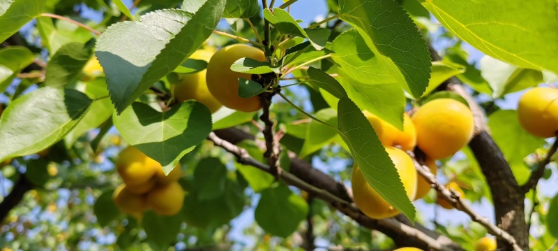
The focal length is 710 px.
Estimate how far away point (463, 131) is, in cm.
50.3
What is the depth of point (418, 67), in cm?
36.8
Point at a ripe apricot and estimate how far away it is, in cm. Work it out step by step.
Pixel: (373, 197)
Endpoints: (360, 208), (412, 160)
Size in pixels = √((412 - 360)² + (208 - 160)²) = 71 px
Actual size ≈ 4.5 cm
Distance from the camera = focal length · actual size / size in pixels = 710 · 4.5 / 71 = 45.0 cm
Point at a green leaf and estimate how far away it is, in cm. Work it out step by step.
Pixel: (372, 157)
Endpoints: (339, 100), (411, 220)
Size in pixels = √((411 - 339)² + (220 - 100)²) = 140 px
Actual size ≈ 7.8 cm
Distance from the camera = focal length · actual size / size in pixels = 710 · 7.8 / 140 = 39.6 cm
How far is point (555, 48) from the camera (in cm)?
35.0
